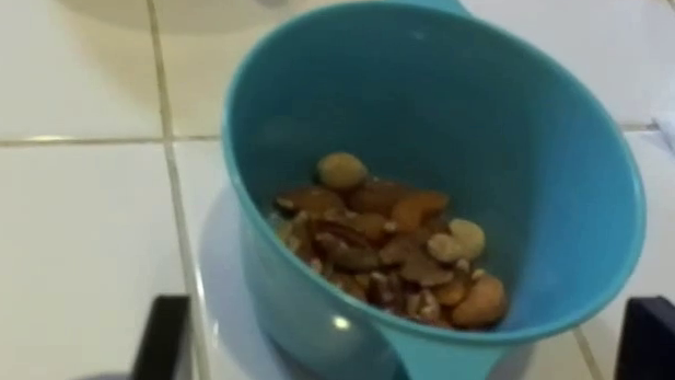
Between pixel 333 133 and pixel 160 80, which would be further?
pixel 160 80

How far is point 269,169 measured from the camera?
0.217 metres

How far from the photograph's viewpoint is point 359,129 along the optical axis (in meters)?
0.230

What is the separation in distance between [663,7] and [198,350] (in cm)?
25.9

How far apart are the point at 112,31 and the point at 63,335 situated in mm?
116

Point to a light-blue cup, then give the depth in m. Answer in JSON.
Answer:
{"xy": [301, 334], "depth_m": 0.190}

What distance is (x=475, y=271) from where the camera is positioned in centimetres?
22.9

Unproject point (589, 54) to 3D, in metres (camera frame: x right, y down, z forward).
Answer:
(0.096, -0.052, 0.325)

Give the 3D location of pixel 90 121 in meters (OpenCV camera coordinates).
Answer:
(-0.077, -0.021, 0.243)

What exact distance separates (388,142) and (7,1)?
0.140 metres

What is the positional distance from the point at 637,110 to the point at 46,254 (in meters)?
0.218

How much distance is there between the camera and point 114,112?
0.248 metres

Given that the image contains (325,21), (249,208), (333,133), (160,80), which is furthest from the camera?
(160,80)

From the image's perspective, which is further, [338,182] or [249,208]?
[338,182]

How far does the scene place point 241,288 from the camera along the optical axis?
0.720ft

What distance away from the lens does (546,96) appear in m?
0.210

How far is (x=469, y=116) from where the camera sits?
0.738ft

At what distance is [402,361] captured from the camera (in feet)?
0.492
